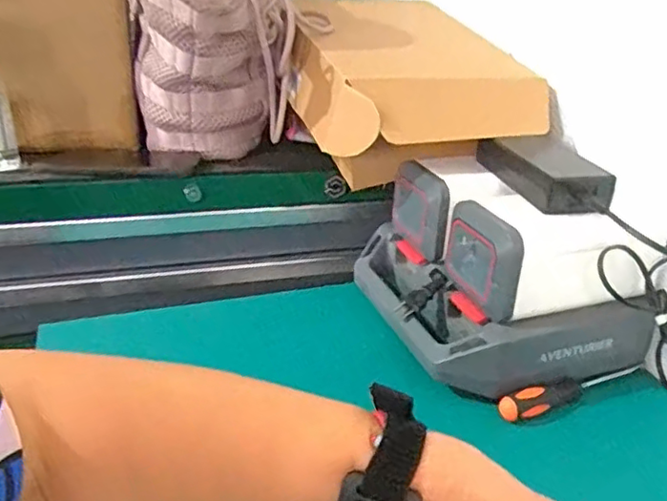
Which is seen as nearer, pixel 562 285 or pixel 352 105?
pixel 562 285

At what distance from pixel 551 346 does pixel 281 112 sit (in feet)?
1.48

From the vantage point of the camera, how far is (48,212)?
2.359ft

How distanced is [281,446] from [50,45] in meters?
0.65

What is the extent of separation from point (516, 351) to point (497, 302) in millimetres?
49

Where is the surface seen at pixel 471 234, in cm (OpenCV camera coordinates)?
(13.5, -1.6, 59.6)

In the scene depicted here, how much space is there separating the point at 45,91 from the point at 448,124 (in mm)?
476

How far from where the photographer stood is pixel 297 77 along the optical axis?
0.79 m

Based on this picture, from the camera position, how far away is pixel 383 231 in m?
0.77

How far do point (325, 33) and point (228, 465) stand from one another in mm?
633

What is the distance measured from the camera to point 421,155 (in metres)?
0.70

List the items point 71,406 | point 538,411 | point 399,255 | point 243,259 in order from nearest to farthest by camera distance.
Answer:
point 71,406, point 538,411, point 399,255, point 243,259

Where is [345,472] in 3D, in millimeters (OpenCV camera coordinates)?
(6, 99, 269)

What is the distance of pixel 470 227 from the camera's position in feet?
1.97

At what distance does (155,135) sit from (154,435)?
1.944ft

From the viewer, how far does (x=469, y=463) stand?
0.899 ft

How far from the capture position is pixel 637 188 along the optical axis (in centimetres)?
134.9

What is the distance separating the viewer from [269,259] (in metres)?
0.85

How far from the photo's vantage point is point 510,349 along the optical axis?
552 mm

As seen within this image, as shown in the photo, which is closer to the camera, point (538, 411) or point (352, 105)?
point (538, 411)

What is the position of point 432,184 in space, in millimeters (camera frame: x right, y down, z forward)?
(108, -71, 668)

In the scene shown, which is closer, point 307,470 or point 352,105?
point 307,470

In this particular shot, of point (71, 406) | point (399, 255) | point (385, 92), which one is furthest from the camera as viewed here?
point (399, 255)
